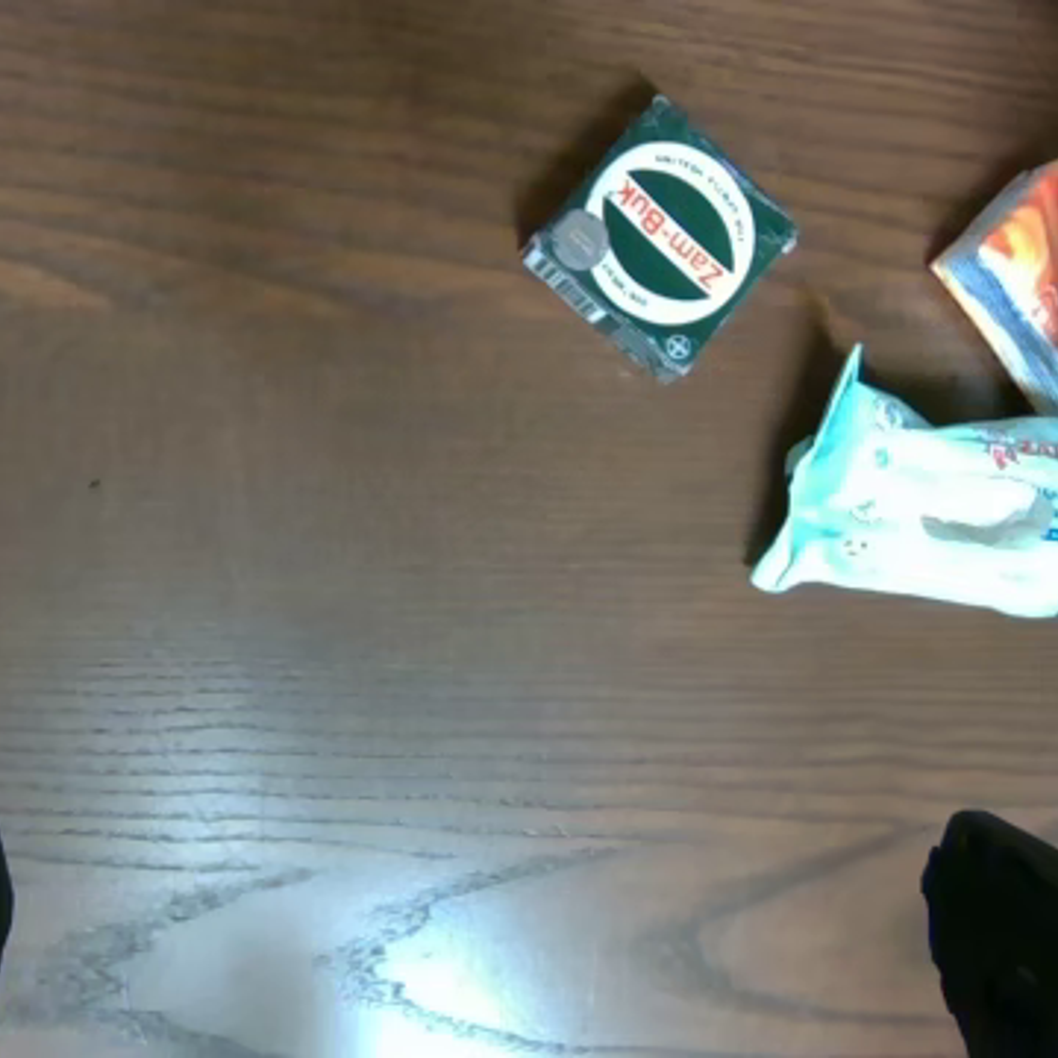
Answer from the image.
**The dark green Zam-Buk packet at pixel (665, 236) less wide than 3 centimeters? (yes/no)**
No

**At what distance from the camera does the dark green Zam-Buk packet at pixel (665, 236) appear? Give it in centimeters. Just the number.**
29.7

